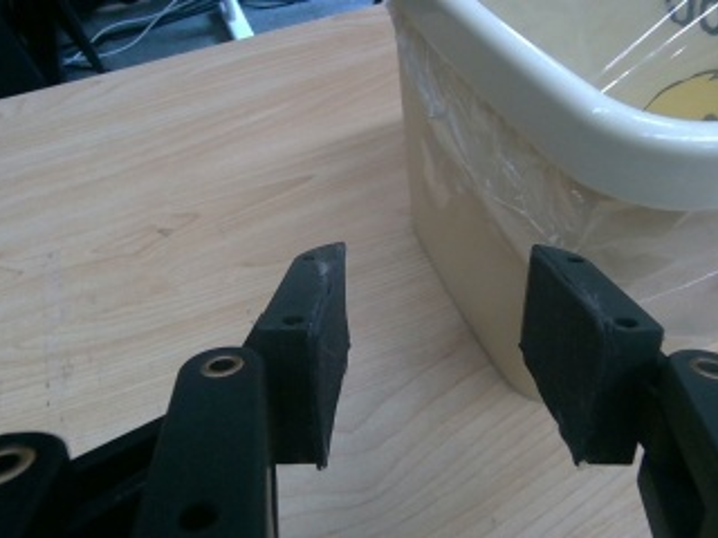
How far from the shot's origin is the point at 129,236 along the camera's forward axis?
29.4 cm

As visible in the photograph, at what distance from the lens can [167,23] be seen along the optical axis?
176.2cm

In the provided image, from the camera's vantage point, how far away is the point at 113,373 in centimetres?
23.9

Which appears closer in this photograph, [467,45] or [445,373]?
[467,45]

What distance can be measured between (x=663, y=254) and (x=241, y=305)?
0.638 ft

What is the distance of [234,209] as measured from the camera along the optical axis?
299mm

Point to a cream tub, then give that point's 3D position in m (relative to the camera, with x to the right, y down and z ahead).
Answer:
(591, 124), at (0.047, -0.030, 0.096)

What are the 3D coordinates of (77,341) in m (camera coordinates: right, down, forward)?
(-0.140, 0.037, 0.253)

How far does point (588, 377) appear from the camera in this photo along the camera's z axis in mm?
76

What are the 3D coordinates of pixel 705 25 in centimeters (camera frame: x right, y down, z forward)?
(15.8, -11.1, 21.0)

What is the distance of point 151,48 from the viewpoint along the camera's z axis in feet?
5.47

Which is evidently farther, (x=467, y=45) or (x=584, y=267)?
(x=467, y=45)

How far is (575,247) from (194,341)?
0.20 metres

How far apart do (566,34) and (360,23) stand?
0.789 feet

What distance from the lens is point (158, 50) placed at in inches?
65.27

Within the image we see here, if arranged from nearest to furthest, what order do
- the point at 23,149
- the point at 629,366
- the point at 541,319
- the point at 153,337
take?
1. the point at 629,366
2. the point at 541,319
3. the point at 153,337
4. the point at 23,149

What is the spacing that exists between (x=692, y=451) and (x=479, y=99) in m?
0.10

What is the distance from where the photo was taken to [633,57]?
0.23 metres
